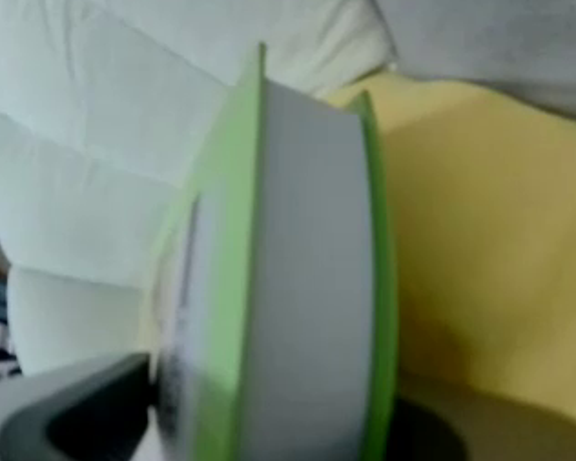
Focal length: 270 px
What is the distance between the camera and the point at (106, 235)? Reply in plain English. Looking through the camera, the point at (106, 235) is about 23.5 cm away.
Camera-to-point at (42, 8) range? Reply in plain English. The depth of the point at (42, 8) is 10.4 cm.
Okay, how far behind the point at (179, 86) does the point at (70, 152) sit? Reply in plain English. The depth gap between the point at (179, 86) and the farther point at (70, 152) is 3.7 cm.
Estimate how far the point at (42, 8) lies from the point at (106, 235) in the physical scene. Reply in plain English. distance from the point at (106, 235) to the point at (42, 8) is roughly 20.9 cm
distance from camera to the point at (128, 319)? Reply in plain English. Relative to the camera, the point at (128, 319) sits at a depth of 24.6 cm.
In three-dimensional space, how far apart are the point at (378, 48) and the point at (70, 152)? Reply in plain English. In the real scene, the point at (378, 48) and the point at (70, 152) are separated by 26.7 cm, point to point.
